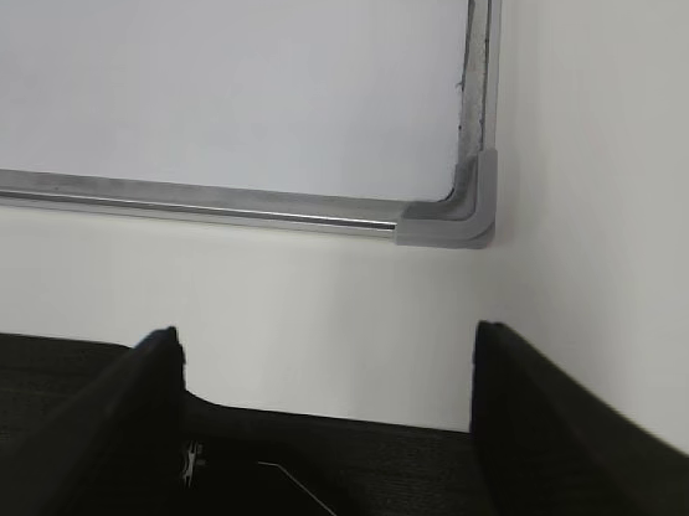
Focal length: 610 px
Question: Of point (538, 328) and point (512, 341), which one is farther from the camera?
Answer: Point (538, 328).

Question: Point (219, 207) is how far from the camera?
Answer: 12.5 inches.

Question: Tell me the distance from the camera to point (368, 413).
Answer: 11.7 inches.

Question: From this vantage point, how far off is point (124, 241)?
Answer: 13.0 inches.

Question: Now find how far point (538, 328) is from point (219, 207).
Answer: 6.8 inches.

